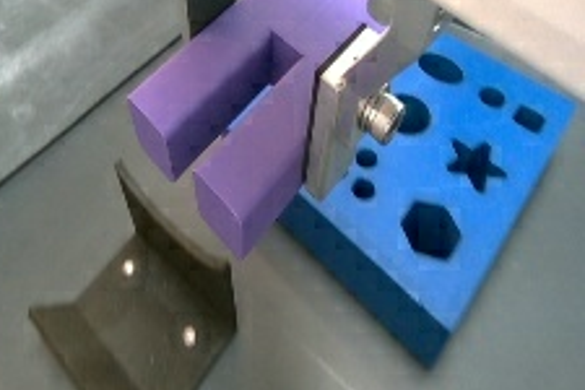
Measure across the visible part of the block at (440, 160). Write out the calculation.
Real size ≈ 23.6 cm
Opposite edges: (355, 294), (504, 62)
Apparent size = √((504 - 355)² + (294 - 62)²) = 276 px
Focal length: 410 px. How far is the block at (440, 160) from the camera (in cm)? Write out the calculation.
Depth = focal length · real size / apparent size = 410 · 23.6 / 276 = 35.1 cm
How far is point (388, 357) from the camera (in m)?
0.308
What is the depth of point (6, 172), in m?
0.423
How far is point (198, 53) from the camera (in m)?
0.142
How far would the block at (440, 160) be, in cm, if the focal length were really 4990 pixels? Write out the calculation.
Depth = focal length · real size / apparent size = 4990 · 23.6 / 276 = 426.7 cm
